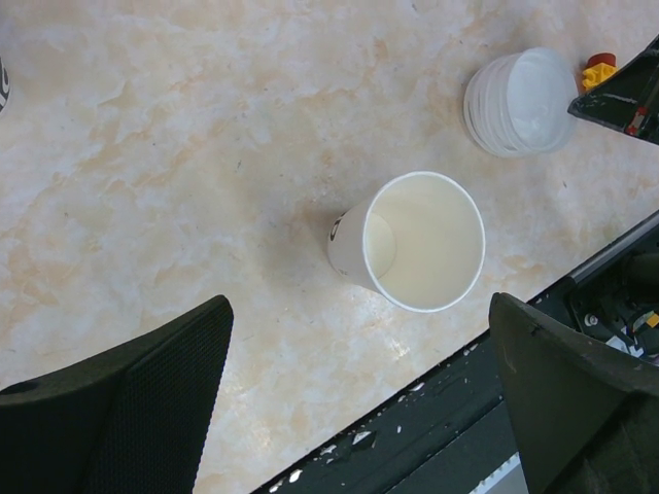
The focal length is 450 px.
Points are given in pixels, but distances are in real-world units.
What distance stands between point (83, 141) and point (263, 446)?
259 mm

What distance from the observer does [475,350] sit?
0.411m

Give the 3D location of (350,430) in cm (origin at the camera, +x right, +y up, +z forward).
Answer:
(1.8, -15.5, 37.4)

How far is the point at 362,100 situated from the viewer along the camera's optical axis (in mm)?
384

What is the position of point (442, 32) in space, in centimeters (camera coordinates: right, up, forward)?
(10.7, 20.3, 41.2)

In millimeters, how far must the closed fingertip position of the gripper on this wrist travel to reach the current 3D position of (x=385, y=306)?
242

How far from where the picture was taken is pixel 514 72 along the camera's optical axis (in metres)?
0.373

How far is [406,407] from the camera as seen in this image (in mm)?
387

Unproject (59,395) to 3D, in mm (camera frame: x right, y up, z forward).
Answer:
(-42, -23, 71)

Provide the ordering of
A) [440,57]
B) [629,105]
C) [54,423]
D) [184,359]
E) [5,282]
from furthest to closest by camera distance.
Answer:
[440,57]
[629,105]
[5,282]
[184,359]
[54,423]

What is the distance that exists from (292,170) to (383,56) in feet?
0.445

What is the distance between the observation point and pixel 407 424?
0.387m

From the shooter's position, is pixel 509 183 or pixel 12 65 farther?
pixel 509 183

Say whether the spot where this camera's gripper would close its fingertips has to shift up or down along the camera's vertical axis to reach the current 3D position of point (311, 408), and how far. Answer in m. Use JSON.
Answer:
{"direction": "down", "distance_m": 0.112}

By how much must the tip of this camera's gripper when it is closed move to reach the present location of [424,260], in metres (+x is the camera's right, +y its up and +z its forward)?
(0.063, 0.009, 0.190)

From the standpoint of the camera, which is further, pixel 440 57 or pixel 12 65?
pixel 440 57

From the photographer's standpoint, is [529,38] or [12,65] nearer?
[12,65]

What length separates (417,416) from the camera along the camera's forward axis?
390mm

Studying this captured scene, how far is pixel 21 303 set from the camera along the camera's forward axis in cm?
30.4

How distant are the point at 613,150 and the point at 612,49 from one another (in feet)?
0.383

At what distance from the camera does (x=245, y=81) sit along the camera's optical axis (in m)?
0.353

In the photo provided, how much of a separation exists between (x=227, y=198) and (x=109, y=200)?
8.0 cm

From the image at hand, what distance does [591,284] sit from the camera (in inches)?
17.71

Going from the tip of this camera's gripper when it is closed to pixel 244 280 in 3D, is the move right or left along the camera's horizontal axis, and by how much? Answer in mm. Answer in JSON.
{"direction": "left", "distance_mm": 75}

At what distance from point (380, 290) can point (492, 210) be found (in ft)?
0.695

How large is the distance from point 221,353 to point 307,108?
10.68 inches

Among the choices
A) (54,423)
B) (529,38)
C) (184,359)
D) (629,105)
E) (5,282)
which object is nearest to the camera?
(54,423)
